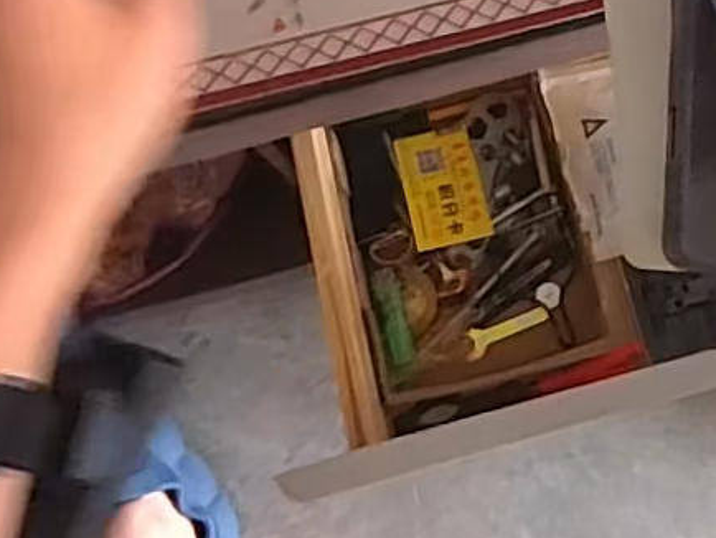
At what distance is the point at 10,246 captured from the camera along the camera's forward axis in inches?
12.44

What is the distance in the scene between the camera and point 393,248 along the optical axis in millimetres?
677

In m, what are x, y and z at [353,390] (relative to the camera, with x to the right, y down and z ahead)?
(0.001, 0.069, 0.585)

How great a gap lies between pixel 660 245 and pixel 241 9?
0.26 metres

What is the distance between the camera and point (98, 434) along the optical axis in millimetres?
340

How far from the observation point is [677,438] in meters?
0.81

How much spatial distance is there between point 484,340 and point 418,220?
9.6 centimetres

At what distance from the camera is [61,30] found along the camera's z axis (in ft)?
1.04

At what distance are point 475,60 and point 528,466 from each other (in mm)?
460

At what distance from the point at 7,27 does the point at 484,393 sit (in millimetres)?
429

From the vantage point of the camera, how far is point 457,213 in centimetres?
66.2

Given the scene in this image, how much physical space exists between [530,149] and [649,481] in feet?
1.07

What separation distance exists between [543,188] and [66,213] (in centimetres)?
41.6

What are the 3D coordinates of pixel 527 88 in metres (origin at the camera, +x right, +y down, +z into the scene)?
(0.127, -0.136, 0.689)

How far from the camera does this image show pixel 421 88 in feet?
1.60

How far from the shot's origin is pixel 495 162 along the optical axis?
26.75 inches

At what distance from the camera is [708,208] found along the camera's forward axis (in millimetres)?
348

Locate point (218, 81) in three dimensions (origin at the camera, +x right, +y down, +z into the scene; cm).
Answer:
(-6.8, -9.6, 48.7)
